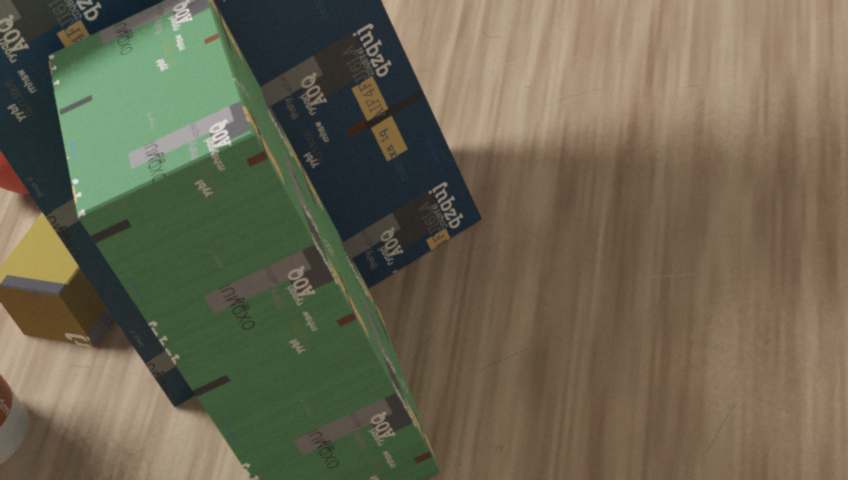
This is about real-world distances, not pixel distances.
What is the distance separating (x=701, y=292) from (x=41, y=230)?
30.6 centimetres

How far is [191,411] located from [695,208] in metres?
0.225

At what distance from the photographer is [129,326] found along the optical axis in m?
0.749

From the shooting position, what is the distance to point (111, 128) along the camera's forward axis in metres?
0.619

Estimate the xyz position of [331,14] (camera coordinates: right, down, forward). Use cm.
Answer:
(-3.5, -8.6, 71.2)

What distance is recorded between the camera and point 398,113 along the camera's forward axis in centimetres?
74.9

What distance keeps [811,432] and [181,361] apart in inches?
8.75

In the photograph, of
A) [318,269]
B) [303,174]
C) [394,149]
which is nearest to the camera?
[318,269]

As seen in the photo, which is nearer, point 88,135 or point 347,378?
point 88,135

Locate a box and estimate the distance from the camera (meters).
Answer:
(232, 250), 0.615 meters

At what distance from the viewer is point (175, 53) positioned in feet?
2.092

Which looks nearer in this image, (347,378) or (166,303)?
(166,303)

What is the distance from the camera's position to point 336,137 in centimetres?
74.3

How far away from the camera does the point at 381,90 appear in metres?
0.740

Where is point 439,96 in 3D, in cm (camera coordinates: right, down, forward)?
(0.7, -6.7, 86.9)

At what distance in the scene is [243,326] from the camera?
2.085ft

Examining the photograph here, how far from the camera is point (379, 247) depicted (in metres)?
0.781
